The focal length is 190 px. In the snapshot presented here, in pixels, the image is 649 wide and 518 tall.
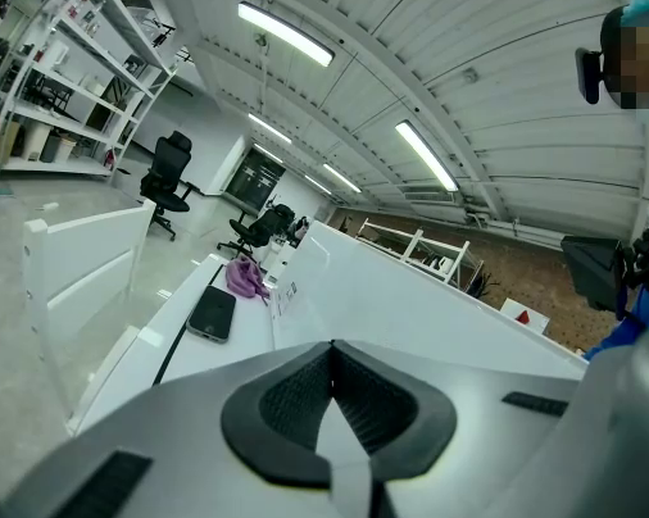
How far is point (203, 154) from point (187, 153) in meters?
2.758

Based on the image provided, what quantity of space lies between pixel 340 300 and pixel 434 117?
238.3 cm

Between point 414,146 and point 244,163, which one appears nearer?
point 414,146

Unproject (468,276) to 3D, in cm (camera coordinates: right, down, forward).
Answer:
(222.0, 29.2, 257.6)

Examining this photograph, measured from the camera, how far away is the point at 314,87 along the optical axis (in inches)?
93.12

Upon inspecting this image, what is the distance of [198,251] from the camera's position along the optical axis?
2.342m

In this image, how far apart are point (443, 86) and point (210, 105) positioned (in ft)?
16.984

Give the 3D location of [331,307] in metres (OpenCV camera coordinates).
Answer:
(0.009, 0.062, 0.246)

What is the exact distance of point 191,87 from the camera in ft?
10.940

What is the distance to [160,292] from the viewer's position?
1.372 m

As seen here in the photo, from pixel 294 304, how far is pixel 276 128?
194.29 inches

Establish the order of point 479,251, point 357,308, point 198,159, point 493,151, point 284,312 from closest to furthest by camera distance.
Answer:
1. point 357,308
2. point 284,312
3. point 493,151
4. point 479,251
5. point 198,159

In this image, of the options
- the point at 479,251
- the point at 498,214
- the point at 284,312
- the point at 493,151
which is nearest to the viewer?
the point at 284,312

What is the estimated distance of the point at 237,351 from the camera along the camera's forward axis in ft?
0.958

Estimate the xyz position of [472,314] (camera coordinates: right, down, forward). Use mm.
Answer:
(92, 36, 102)

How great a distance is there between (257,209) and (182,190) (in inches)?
76.96

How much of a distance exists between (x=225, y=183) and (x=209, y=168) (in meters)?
0.583

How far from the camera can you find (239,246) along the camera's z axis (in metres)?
2.971

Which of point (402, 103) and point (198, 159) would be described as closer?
point (402, 103)

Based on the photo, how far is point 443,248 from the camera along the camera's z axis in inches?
104.62

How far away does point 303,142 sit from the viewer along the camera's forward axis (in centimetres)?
423.4

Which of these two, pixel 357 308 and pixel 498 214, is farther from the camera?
pixel 498 214

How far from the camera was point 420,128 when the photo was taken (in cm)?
209.4
